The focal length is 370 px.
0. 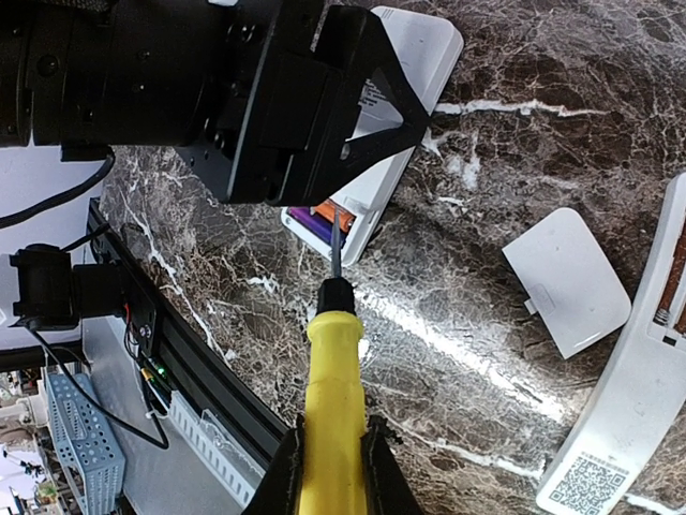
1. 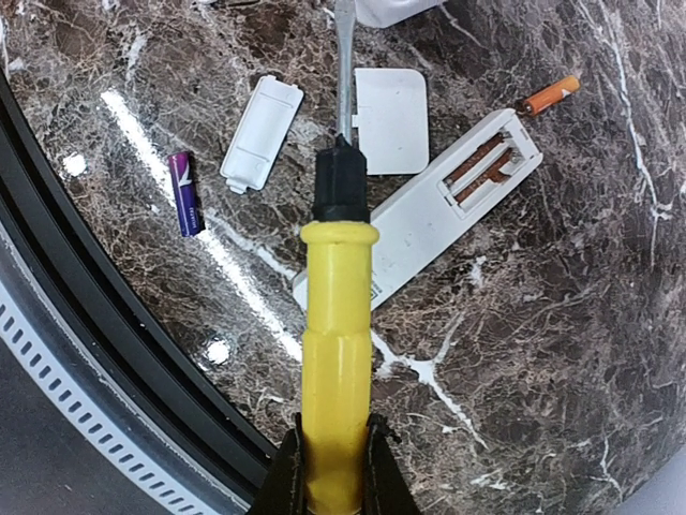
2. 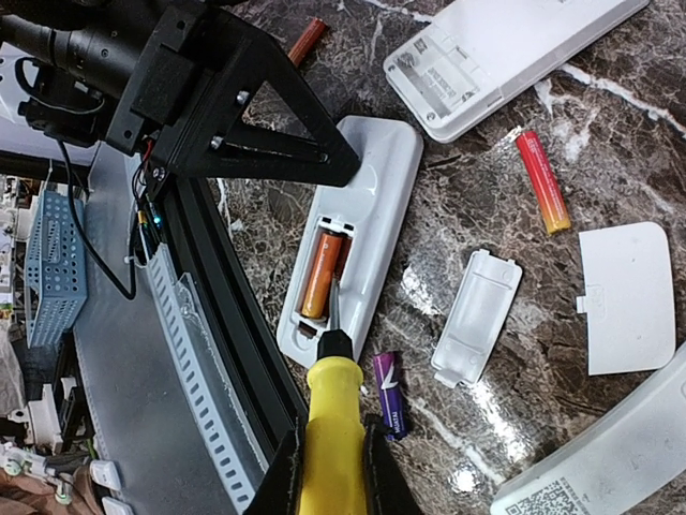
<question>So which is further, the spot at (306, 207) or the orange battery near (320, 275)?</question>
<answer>spot at (306, 207)</answer>
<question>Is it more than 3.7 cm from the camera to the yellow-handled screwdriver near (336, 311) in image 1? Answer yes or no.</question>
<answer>yes</answer>
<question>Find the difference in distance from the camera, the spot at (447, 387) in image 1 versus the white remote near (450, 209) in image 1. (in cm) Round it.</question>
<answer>5</answer>
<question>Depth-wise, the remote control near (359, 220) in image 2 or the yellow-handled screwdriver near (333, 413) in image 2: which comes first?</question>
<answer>yellow-handled screwdriver</answer>
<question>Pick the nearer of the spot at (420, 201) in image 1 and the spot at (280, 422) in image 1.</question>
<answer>spot at (420, 201) in image 1</answer>
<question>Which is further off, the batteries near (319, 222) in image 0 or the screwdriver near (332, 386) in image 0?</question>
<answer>batteries</answer>
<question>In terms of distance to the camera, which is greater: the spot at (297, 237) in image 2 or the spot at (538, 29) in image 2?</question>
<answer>spot at (297, 237) in image 2</answer>
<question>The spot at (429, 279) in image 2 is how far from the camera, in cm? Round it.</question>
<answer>16</answer>
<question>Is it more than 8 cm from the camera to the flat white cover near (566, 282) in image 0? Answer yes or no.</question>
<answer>yes</answer>
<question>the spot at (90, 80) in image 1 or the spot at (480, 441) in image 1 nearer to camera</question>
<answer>spot at (90, 80) in image 1</answer>
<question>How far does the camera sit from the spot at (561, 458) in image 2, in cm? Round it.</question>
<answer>11</answer>
